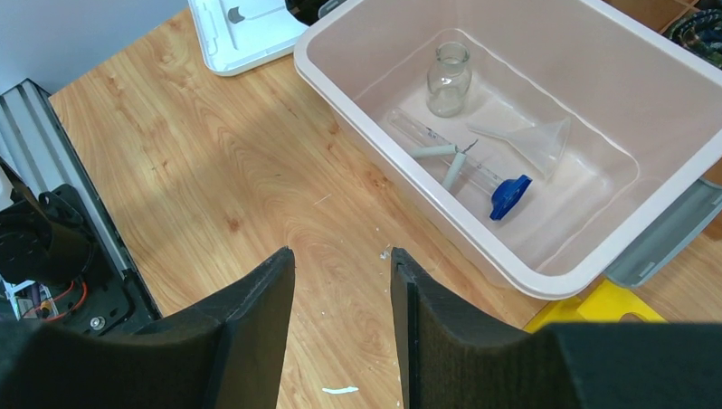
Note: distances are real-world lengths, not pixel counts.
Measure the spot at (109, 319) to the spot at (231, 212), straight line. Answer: 16.8cm
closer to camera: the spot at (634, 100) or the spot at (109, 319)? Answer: The spot at (634, 100) is nearer.
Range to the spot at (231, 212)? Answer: The camera is 44.5cm from the spot at (231, 212).
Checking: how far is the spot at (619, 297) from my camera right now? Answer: Roughly 27.9cm from the viewpoint.
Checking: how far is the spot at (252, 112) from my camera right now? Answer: The depth is 49.1cm.
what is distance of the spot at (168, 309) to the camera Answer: 41.1cm or so.
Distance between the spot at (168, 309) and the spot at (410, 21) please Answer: About 39.3cm apart.
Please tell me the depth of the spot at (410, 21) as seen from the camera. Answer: Looks like 39.3cm.
